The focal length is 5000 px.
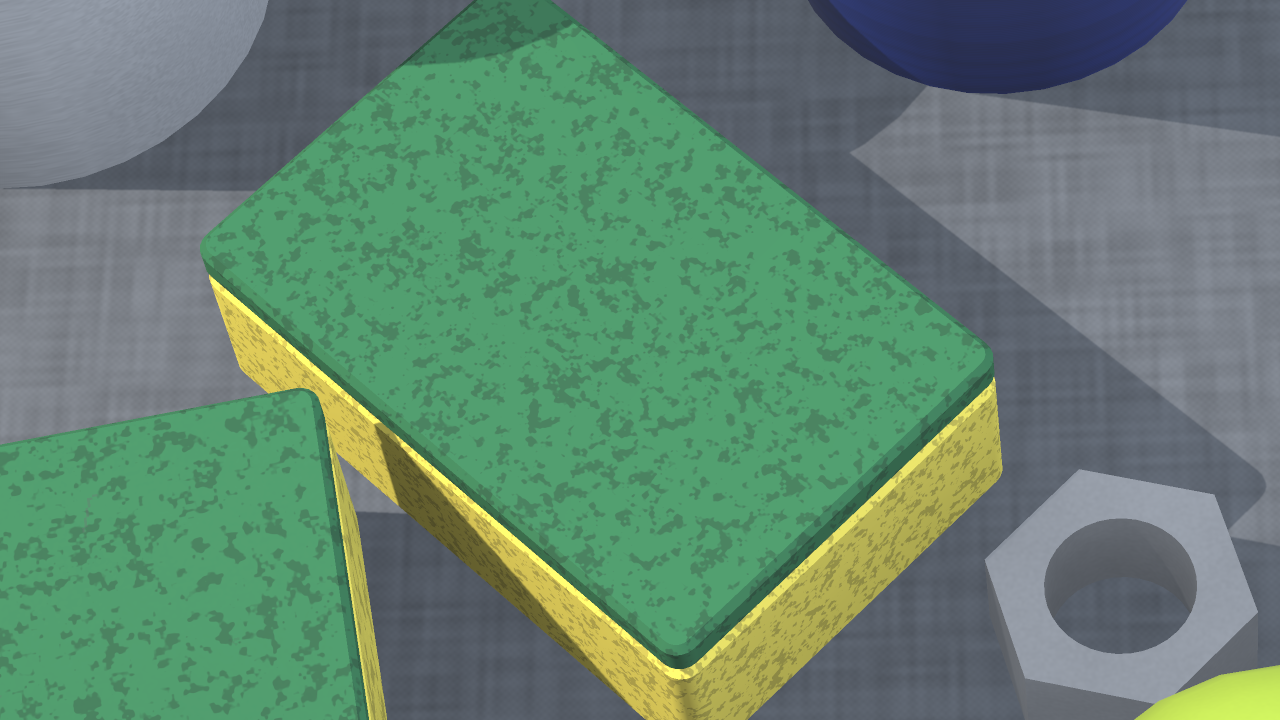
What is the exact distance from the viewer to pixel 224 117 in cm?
73.6

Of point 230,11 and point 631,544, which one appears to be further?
point 230,11

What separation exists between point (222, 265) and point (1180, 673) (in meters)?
0.14

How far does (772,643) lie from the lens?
26.21 inches

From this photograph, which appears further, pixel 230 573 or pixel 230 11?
pixel 230 11

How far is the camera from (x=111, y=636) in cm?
65.3

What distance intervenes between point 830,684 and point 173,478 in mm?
94

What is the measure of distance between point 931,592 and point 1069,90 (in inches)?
3.29

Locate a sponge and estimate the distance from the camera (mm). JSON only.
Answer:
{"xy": [609, 359], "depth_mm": 669}

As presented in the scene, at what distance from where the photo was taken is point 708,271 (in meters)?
0.67

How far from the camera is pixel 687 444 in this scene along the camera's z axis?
661 mm

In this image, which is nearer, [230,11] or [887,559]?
[887,559]

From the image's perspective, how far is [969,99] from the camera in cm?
72.4

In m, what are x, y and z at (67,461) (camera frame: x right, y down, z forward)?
(-0.076, 0.014, 0.667)

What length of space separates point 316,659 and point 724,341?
0.07 metres

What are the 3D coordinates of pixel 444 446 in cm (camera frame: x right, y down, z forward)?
(-2.6, 1.2, 66.5)

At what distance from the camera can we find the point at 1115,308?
0.70 metres

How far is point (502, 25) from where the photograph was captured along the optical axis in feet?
2.29
